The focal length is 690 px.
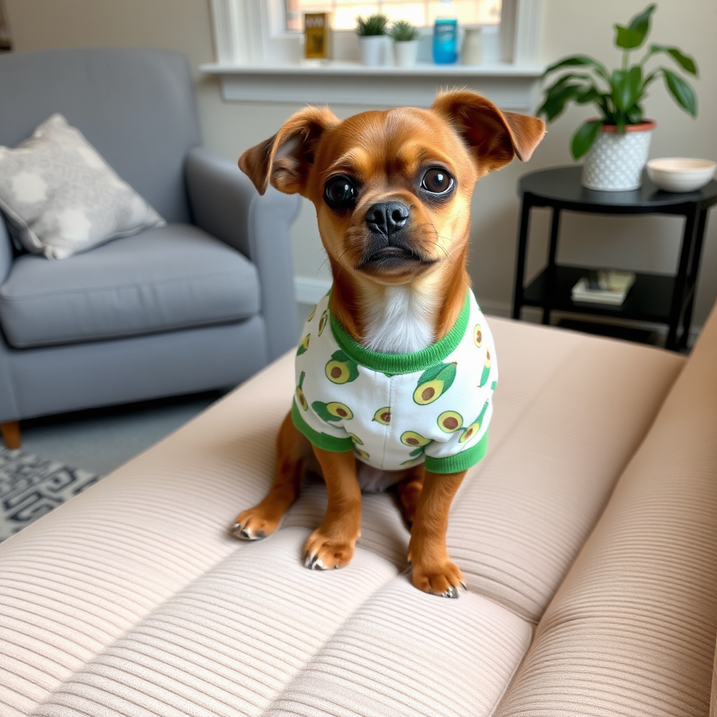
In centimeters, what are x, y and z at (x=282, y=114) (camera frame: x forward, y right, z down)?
(296, -33, -105)

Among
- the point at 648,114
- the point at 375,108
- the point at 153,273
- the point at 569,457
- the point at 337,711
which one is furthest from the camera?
the point at 375,108

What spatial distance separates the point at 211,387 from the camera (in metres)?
2.13

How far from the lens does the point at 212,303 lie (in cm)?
198

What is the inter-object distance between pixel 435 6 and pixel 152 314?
5.50ft

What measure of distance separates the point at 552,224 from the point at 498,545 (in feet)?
5.19

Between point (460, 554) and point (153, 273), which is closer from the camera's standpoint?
point (460, 554)

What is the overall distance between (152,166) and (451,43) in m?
1.20

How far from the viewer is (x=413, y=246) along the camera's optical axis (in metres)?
0.86

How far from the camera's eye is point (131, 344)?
6.51ft

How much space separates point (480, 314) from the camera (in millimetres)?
1076

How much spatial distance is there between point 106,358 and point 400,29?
1626mm

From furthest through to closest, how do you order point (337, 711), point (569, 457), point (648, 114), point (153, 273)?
point (648, 114) → point (153, 273) → point (569, 457) → point (337, 711)

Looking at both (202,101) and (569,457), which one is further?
(202,101)

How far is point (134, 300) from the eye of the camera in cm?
191

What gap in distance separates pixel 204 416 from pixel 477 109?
2.61 ft

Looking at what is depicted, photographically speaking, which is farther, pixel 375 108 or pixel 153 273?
pixel 375 108

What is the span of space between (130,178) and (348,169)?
6.25 ft

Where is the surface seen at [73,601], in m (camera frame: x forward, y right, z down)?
(0.91, -0.37, 0.32)

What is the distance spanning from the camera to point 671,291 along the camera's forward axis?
2291mm

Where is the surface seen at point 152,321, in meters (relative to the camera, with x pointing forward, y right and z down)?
(1.95, -0.58, -0.10)

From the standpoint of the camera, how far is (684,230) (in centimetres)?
211

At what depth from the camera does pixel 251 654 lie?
82cm
